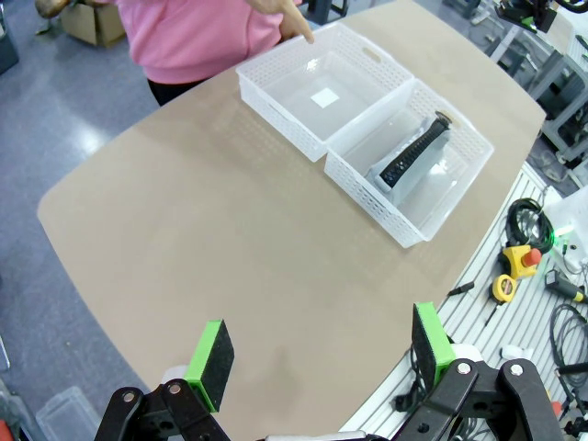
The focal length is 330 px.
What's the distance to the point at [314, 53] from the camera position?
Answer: about 0.654 m
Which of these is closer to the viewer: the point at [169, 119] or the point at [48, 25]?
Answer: the point at [169, 119]
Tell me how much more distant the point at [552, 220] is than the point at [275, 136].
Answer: about 0.175 m
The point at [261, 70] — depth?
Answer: about 0.574 m
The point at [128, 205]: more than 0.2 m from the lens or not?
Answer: yes
